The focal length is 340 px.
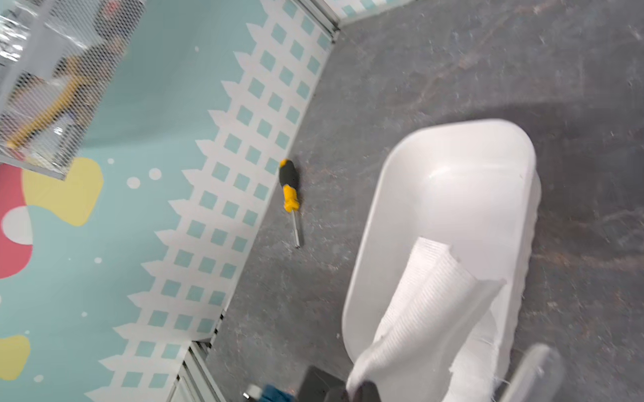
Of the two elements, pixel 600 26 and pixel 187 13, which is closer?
pixel 600 26

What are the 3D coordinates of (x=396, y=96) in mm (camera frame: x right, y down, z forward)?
(118, -151, 526)

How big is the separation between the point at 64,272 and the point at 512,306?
0.676 m

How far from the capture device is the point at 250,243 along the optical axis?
2.563 feet

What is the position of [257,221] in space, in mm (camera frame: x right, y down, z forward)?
(-145, 47, 782)

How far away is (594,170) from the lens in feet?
0.943

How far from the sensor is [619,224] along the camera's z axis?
25.9 centimetres

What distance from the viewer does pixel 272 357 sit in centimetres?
52.3

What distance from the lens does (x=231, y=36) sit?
2.278ft

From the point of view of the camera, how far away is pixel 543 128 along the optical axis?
0.336m

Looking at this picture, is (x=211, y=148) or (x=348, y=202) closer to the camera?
(x=348, y=202)

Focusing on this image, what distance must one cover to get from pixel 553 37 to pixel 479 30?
0.105 metres

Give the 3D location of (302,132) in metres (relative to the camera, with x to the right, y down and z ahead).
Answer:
(-0.038, -0.129, 0.704)

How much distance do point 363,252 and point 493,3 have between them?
0.357 meters

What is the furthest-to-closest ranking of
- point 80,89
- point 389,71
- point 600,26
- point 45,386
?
point 45,386, point 389,71, point 80,89, point 600,26

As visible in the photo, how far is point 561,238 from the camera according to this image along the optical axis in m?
0.287

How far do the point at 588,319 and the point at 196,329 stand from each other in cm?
70.9

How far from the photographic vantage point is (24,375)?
0.581 metres

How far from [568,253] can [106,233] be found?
68.5 cm

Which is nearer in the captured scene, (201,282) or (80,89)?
(80,89)

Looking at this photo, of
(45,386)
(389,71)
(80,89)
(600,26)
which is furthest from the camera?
(45,386)

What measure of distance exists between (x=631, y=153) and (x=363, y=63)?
1.458ft

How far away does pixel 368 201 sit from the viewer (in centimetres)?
48.7
